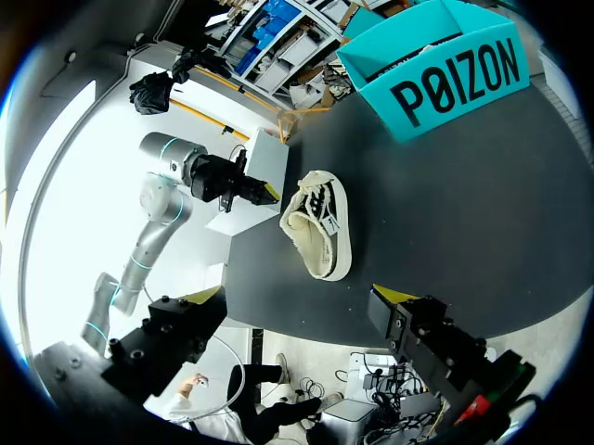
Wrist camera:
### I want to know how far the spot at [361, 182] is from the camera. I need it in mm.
396 millimetres

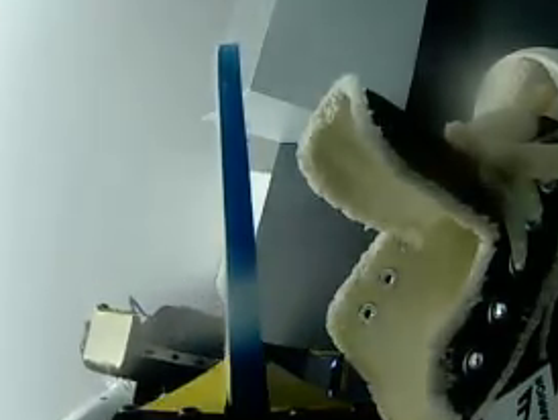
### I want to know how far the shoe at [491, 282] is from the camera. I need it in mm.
130 millimetres

